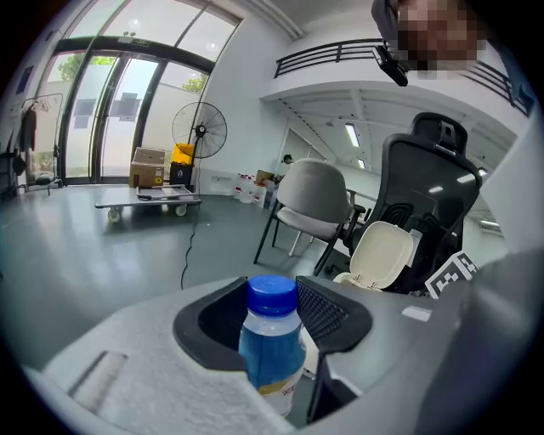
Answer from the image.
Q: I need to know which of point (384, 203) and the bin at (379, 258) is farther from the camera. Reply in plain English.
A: Point (384, 203), I'd say.
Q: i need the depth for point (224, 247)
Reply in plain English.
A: Somewhere near 1.043 m.
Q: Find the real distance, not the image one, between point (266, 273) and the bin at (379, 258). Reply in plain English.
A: The distance is about 0.726 m.
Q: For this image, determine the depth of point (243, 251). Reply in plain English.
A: I'd say 1.061 m.
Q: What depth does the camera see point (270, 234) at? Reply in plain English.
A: 1.540 m or so.
